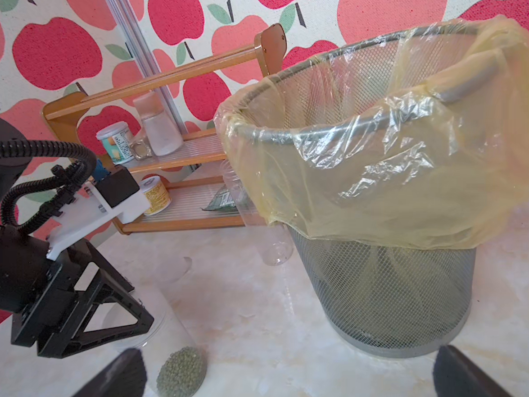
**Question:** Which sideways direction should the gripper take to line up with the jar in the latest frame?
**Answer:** Left.

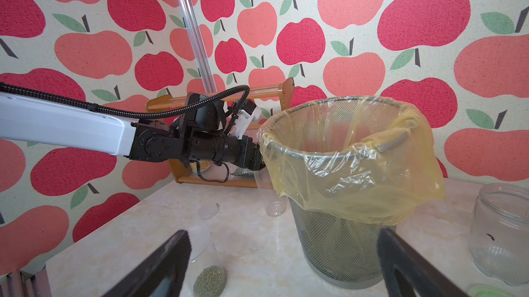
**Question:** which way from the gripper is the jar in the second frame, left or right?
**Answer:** Right.

